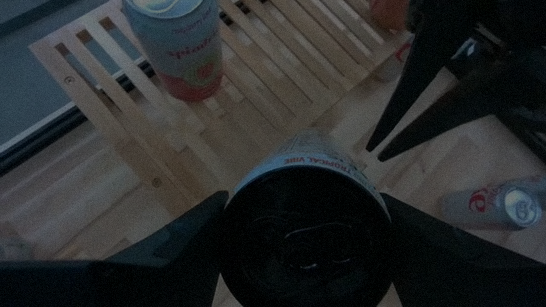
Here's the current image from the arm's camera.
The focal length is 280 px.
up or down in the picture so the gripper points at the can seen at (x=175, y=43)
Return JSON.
{"value": "up"}
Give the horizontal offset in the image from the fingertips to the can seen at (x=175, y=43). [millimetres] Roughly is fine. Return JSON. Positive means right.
{"right_mm": -80}
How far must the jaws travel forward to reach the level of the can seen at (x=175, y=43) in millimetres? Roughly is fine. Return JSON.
{"value_mm": 110}
